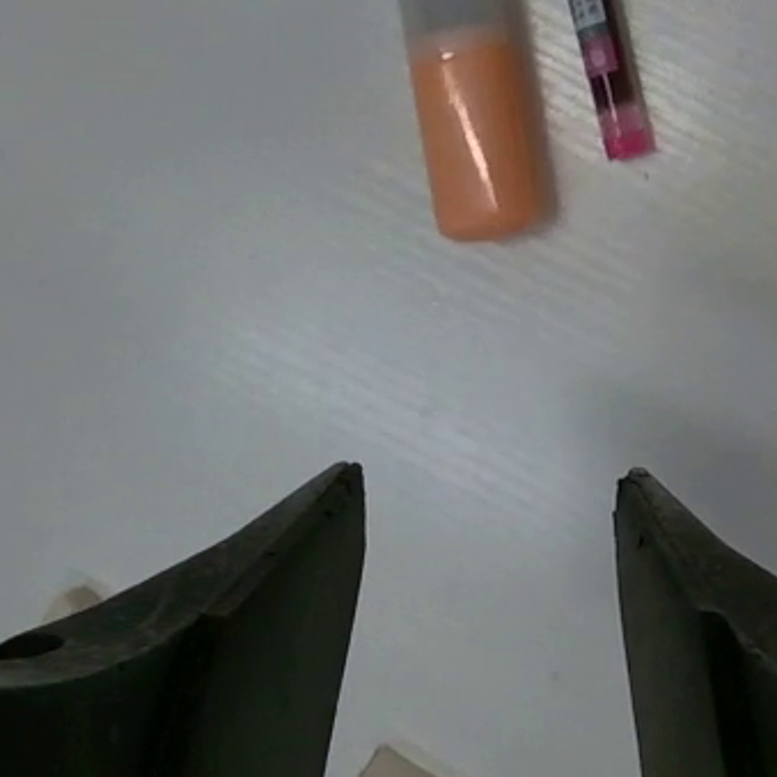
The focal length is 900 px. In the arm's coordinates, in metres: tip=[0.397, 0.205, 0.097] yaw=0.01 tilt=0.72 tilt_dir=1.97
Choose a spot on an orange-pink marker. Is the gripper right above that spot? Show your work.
Orange-pink marker: at (468, 74)
Spot straight below the gripper: (600, 387)
Error right in the picture ≈ -0.026 m
Error up in the picture ≈ 0.072 m
Picture right, in the arm's axes = (cos(yaw), sin(yaw)) = (cos(0.01), sin(0.01)) = (1.000, 0.010)
Picture up, in the arm's axes = (-sin(yaw), cos(yaw)) = (-0.010, 1.000)
Move = error right * picture right + error up * picture up = -0.026 * (1.000, 0.010) + 0.072 * (-0.010, 1.000) = (-0.027, 0.072) m
New position = tip + move = (0.397, 0.205) + (-0.027, 0.072) = (0.370, 0.277) m
Distance to move = sqrt((-0.027)^2 + 0.072^2) = 0.077 m
Lined up (within 0.02 m)? 0.077 >= 0.02, so no
